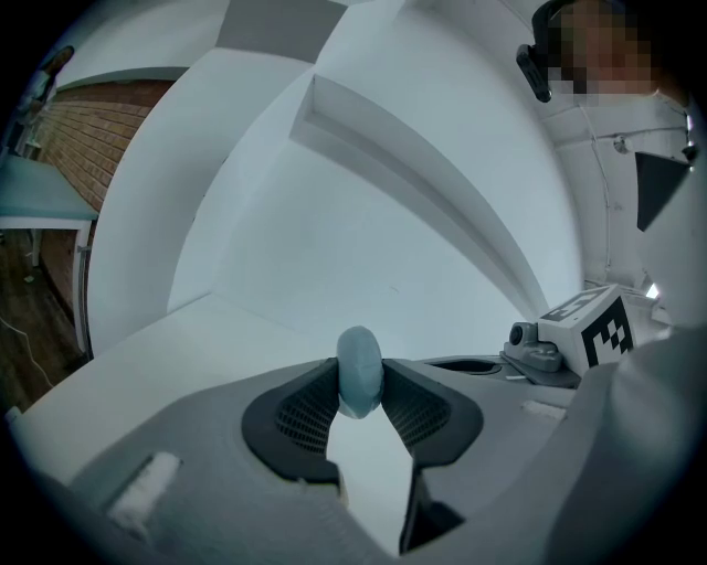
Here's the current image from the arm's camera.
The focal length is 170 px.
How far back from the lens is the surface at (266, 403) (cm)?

It's 5.1 centimetres away.

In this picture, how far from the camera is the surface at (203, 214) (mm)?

It's about 266 millimetres away.

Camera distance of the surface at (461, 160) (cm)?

About 41.9 centimetres.

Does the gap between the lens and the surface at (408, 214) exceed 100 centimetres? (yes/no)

No.

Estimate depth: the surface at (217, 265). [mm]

It's roughly 415 millimetres from the lens.

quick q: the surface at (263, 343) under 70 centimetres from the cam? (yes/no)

Yes.

